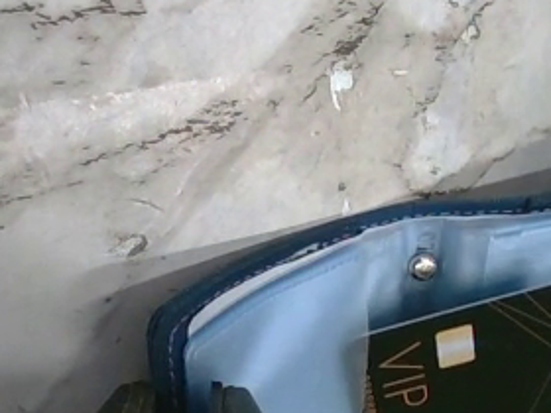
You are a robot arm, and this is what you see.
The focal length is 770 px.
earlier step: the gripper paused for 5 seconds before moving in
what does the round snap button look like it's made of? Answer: it looks like shiny silver metal.
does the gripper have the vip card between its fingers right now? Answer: no, it isn't holding the card
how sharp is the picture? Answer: a bit soft and grainy
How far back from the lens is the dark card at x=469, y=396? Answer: From the viewpoint of this photo, the dark card at x=469, y=396 is 187 mm away.
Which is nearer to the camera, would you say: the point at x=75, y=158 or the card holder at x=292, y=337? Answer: Of the point at x=75, y=158 and the card holder at x=292, y=337, the one in front from the camera's view is the point at x=75, y=158.
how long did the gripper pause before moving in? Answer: 5 seconds
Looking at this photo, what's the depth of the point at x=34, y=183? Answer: The z-distance from the camera to the point at x=34, y=183 is 125 mm.
